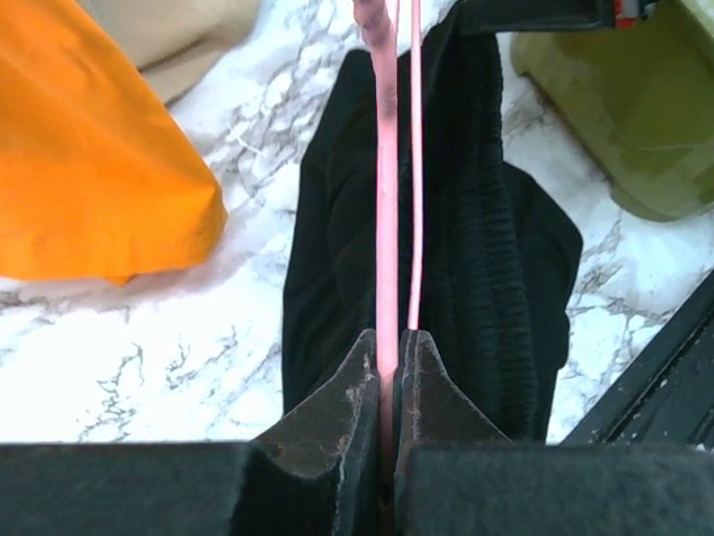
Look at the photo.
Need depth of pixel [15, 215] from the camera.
approx. 28.5 centimeters
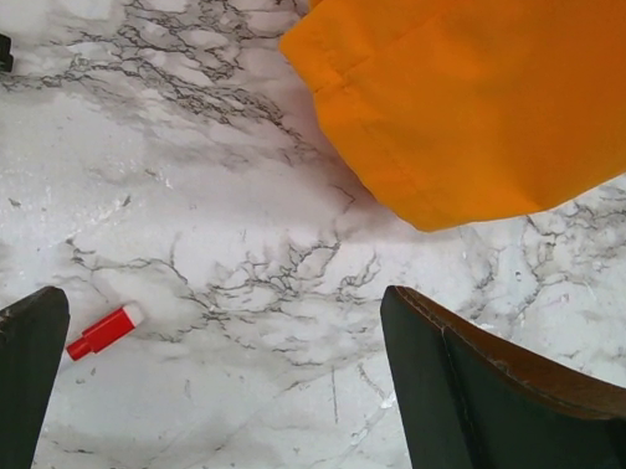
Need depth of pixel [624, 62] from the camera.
approx. 17.9 centimeters
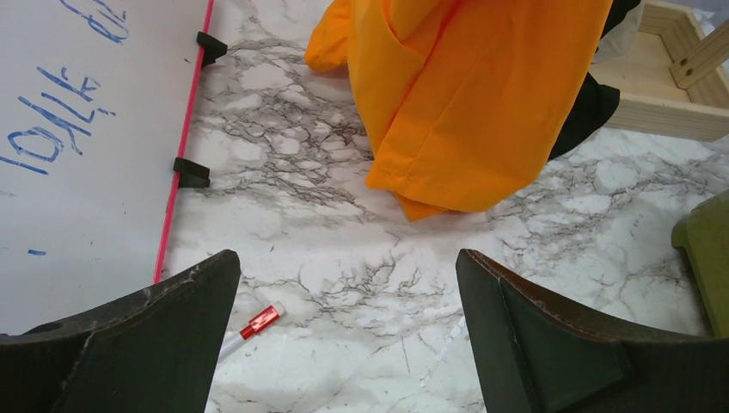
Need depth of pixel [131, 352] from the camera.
approx. 7.8 centimeters
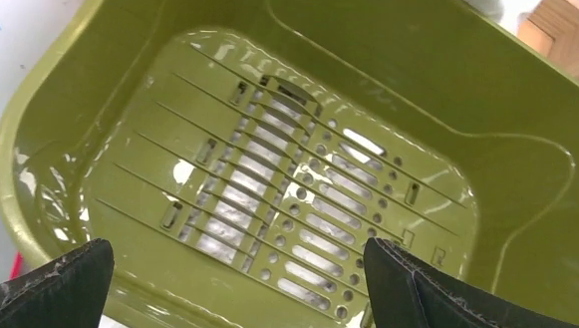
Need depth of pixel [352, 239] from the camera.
approx. 39.6 centimeters
